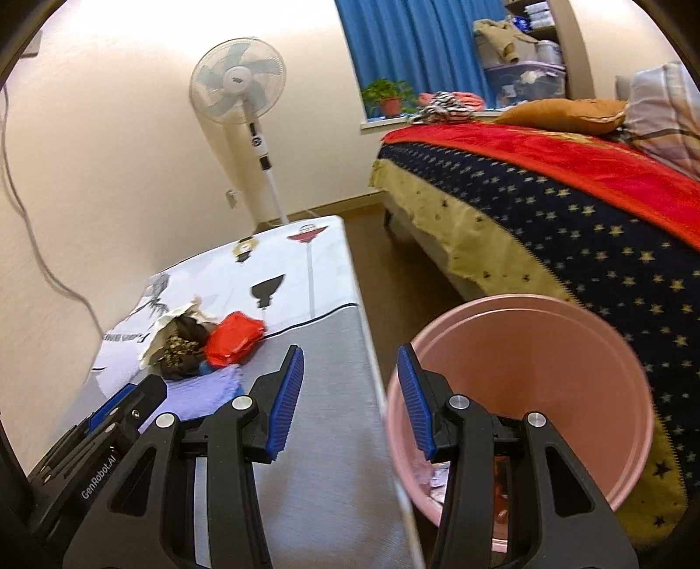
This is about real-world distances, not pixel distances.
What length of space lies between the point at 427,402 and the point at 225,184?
1351mm

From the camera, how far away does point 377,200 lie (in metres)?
1.57

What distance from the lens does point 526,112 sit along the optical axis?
584 millimetres

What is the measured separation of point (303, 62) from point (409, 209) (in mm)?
1105

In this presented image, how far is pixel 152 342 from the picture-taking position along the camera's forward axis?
0.22 meters

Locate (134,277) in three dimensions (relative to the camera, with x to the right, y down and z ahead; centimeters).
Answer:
(-49.5, -2.3, 47.2)

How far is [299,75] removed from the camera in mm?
1090

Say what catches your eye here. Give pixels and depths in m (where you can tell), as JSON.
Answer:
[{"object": "pink bin", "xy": [546, 372], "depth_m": 0.247}, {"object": "starred blanket", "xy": [590, 244]}, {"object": "standing fan", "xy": [238, 83], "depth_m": 0.817}]

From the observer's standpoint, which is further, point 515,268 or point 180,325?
point 515,268

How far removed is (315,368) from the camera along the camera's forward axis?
0.760 feet

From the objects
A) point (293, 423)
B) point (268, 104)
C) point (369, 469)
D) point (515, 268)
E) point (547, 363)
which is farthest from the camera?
point (268, 104)

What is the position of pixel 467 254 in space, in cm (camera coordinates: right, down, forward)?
(21.0, -5.9, 44.5)

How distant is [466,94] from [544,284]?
5.492 feet

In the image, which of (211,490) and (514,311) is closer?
(211,490)

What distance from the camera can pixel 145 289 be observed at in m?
0.50

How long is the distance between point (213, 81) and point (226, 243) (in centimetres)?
75.0

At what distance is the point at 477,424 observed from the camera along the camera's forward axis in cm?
6.6

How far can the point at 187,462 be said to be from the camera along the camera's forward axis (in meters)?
0.06
